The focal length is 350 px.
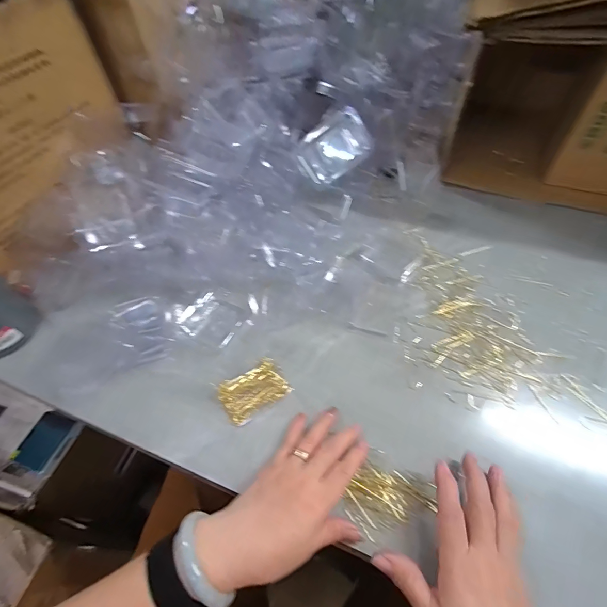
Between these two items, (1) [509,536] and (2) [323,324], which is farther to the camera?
(2) [323,324]

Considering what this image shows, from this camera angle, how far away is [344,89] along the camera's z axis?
1.851ft

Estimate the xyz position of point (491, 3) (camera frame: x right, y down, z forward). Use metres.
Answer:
(0.234, -0.374, 0.431)

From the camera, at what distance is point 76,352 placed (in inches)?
16.09

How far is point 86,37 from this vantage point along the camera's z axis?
447mm

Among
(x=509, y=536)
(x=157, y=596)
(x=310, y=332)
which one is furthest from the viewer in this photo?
(x=310, y=332)

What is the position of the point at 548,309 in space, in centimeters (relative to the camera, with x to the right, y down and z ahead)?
(31.9, 0.8, 45.0)

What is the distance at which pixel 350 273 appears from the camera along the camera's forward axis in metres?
0.479

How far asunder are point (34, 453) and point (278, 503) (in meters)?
0.667

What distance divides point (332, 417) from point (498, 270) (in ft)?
1.046

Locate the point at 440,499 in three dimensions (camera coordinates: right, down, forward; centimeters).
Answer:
(11.7, 16.8, 29.6)

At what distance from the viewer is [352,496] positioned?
322 millimetres

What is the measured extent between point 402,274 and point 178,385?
324 mm

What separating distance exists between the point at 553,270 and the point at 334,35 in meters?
0.487

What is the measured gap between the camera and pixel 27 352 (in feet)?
1.408

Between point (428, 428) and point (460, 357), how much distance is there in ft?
0.318

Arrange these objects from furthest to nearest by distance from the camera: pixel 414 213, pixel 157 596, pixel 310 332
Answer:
1. pixel 414 213
2. pixel 310 332
3. pixel 157 596

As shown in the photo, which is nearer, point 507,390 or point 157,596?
point 157,596

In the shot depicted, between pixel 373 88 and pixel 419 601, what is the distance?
2.159 ft

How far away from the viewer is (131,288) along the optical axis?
45.5 centimetres

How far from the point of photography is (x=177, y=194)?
472 mm

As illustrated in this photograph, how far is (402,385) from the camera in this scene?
390mm

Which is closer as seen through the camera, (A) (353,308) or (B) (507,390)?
(B) (507,390)
